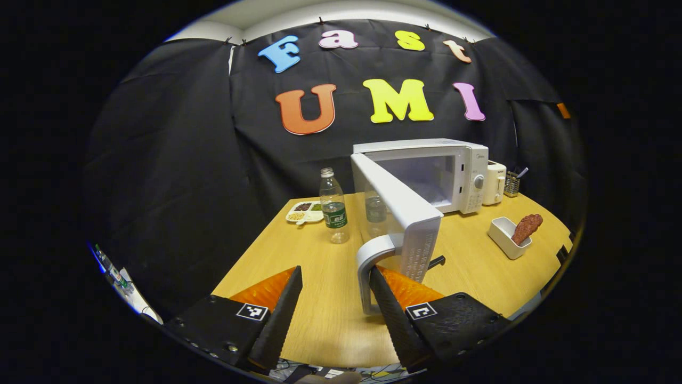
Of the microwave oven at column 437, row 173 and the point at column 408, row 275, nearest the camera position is the point at column 408, row 275.
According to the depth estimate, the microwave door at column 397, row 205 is 12.4 centimetres from the camera.
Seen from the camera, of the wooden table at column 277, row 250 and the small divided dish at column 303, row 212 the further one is the small divided dish.
